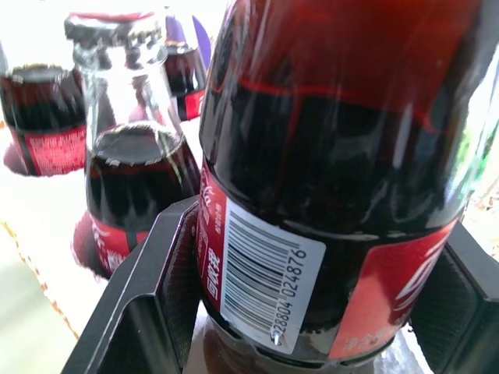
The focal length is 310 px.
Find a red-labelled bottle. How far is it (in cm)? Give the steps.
Position in the image: (141, 169)
Opposite edges: (86, 144), (182, 132)
Size in pixels = √((182 − 86)² + (144 − 132)²) = 97 px
True size ≈ 3.7 cm
Depth = focal length × true size ÷ size in pixels = 310 × 3.7 ÷ 97 = 11.8 cm
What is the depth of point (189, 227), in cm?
7.2
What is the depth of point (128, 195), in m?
0.119
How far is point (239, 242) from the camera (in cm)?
5.5
